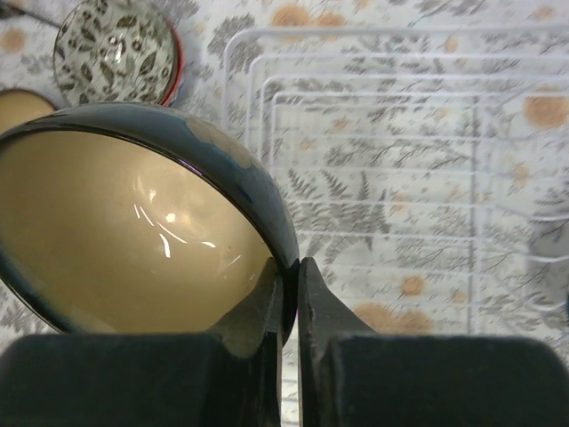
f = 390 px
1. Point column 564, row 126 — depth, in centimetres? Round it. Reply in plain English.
The camera sees point column 564, row 126 at a depth of 35 cm.
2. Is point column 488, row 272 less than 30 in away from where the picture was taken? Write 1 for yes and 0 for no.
1
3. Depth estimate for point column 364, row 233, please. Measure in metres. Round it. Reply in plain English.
From where the picture was taken, point column 364, row 233 is about 0.38 m away.
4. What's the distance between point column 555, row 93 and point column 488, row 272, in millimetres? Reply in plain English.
Measured point to point, point column 555, row 93 and point column 488, row 272 are 180 mm apart.
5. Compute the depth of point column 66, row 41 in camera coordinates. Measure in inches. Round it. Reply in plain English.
The range from the camera to point column 66, row 41 is 14 in.
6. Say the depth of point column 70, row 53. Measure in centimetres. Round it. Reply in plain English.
The camera is separated from point column 70, row 53 by 36 cm.
